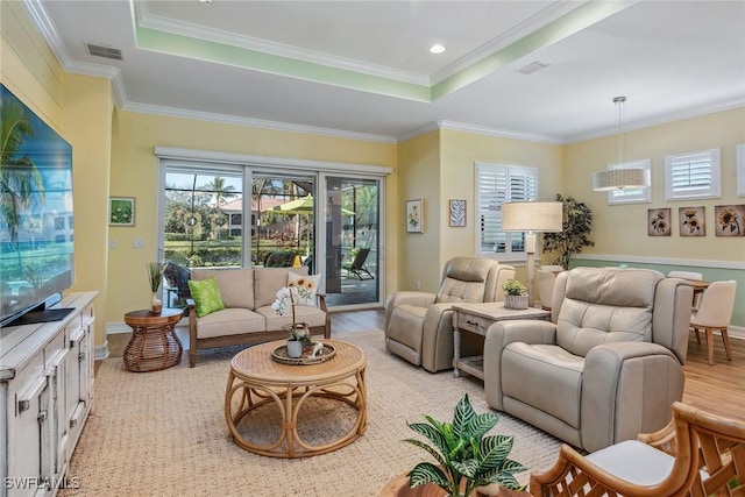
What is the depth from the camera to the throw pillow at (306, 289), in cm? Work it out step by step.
Opposite edges: (304, 275), (304, 305)
True size across the view ≈ 21.1 cm
Size in pixels = 305 - 275 = 30 px
Focal length ≈ 400 px
Depth = focal length · true size / size in pixels = 400 · 21.1 / 30 = 281.3 cm
